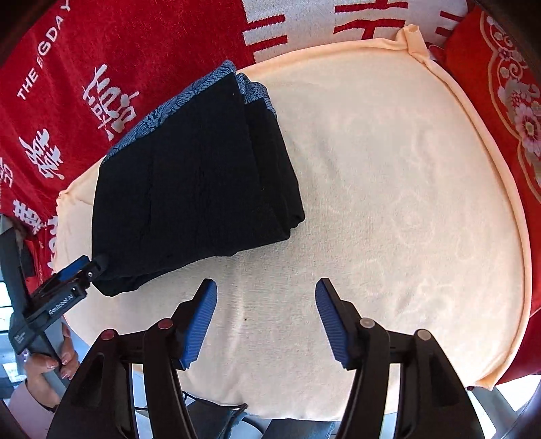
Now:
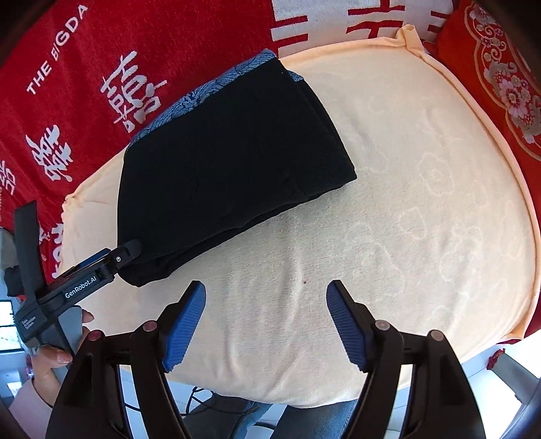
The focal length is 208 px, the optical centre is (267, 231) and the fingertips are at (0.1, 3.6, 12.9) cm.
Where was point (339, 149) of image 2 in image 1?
[268, 201]
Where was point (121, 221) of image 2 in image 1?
[94, 233]
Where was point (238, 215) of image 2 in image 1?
[183, 252]
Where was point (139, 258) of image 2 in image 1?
[107, 274]
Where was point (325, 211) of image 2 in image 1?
[271, 252]
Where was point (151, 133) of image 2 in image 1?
[119, 153]
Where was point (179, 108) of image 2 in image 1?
[142, 128]
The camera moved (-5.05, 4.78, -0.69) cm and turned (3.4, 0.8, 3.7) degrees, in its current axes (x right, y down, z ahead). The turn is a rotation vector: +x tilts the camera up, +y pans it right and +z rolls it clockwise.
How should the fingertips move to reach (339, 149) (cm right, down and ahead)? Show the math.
In image 1: (268, 201)
Lens distortion: too large to triangulate
Depth by eye ≈ 12.8 cm
Right of the camera ≈ 4.9 cm
Down from the camera ≈ -5.6 cm
From the fingertips = (right, down, depth) − fingertips = (4.9, -5.6, 12.8) − (0.1, 3.6, 12.9) = (4.8, -9.2, -0.1) cm
Is that point where the fingertips would close? no
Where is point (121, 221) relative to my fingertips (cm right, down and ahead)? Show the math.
In image 1: (94, 233)
Lens distortion: too large to triangulate
Depth by eye ≈ 20.4 cm
Right of the camera ≈ -17.5 cm
Down from the camera ≈ -1.1 cm
From the fingertips = (right, down, depth) − fingertips = (-17.5, -1.1, 20.4) − (0.1, 3.6, 12.9) = (-17.6, -4.7, 7.5) cm
Is that point where the fingertips would close? no
